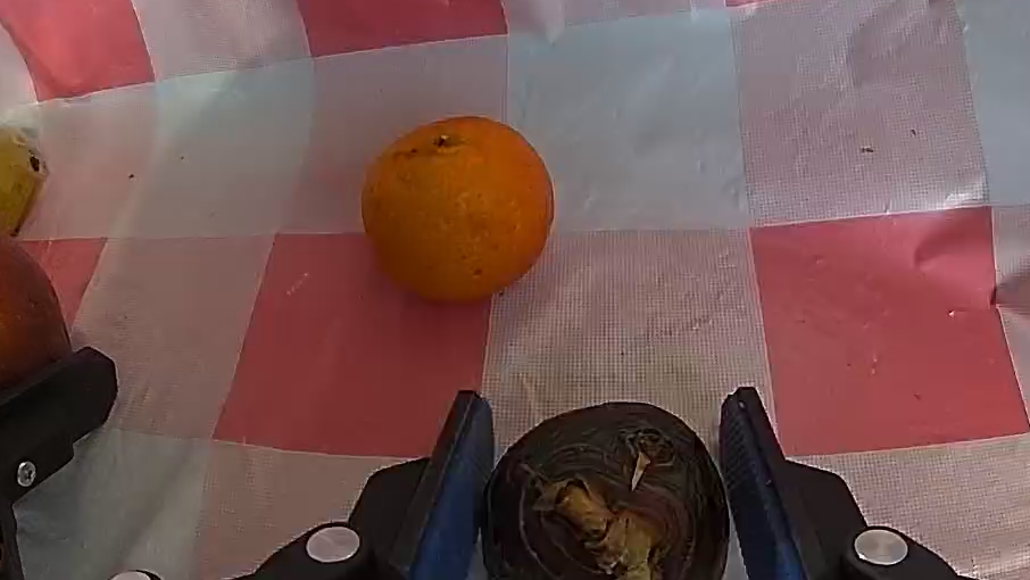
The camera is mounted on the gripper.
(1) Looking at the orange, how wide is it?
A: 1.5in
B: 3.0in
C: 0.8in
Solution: A
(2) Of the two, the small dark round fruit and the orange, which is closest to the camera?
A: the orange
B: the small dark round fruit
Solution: B
